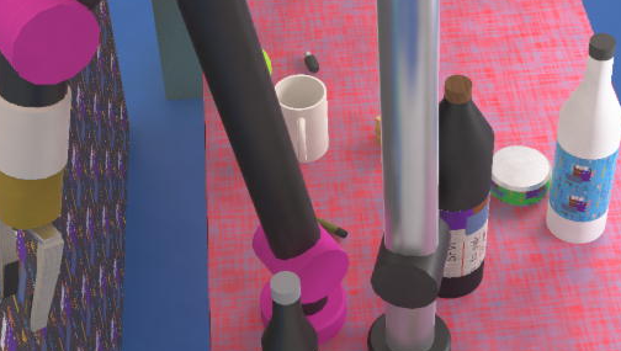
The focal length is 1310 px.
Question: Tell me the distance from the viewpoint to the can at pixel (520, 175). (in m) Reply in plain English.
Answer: Close to 1.70 meters.

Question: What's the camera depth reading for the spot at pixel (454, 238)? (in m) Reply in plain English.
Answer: Estimated at 1.53 meters.

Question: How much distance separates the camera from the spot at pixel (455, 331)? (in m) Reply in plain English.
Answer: It's about 1.57 meters away.

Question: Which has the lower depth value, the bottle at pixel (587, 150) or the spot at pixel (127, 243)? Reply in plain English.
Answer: Should be the bottle at pixel (587, 150).

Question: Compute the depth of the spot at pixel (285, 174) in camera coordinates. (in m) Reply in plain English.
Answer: 1.37 meters.

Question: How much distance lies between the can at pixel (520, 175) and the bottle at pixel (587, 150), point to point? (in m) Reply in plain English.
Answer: Approximately 0.17 meters.

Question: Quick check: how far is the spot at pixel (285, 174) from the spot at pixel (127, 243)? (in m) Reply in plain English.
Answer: I get 1.49 meters.

